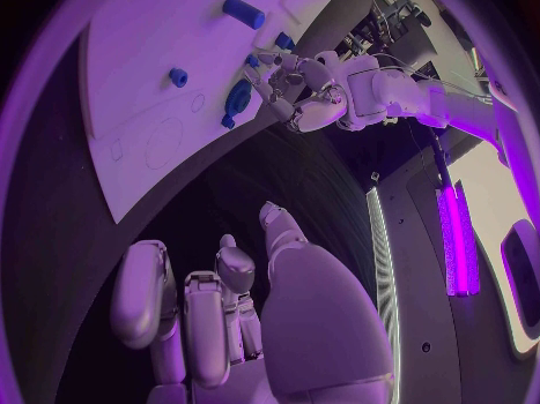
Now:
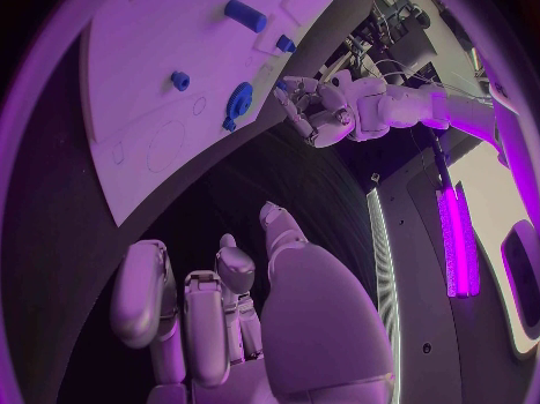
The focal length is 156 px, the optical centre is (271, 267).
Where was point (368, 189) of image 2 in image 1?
[367, 188]
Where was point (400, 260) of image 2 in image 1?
[400, 260]
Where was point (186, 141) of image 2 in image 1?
[185, 138]
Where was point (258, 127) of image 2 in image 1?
[257, 125]
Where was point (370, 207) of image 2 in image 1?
[370, 207]
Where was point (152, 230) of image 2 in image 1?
[150, 227]
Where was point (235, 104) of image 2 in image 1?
[233, 101]
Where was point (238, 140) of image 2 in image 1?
[237, 137]
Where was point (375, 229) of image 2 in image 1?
[375, 230]
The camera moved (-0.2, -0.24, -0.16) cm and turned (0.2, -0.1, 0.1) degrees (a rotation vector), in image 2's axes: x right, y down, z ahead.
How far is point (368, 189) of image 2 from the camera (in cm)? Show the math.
In image 1: (367, 188)
Lens distortion: too large to triangulate
Estimated depth ≈ 272.4 cm
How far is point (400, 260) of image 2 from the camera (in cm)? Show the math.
In image 1: (400, 260)
Lens distortion: too large to triangulate
Estimated depth ≈ 174.9 cm
